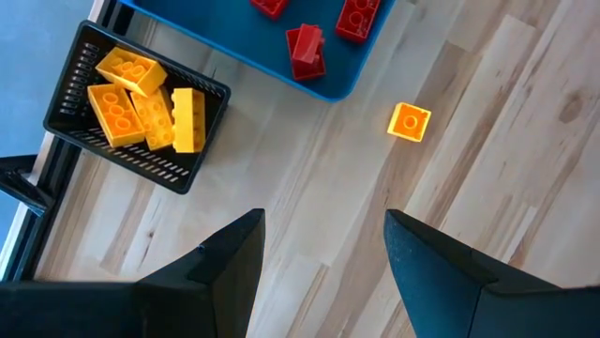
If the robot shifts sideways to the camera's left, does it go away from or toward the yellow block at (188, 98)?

toward

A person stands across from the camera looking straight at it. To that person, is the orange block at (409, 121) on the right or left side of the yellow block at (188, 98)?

left

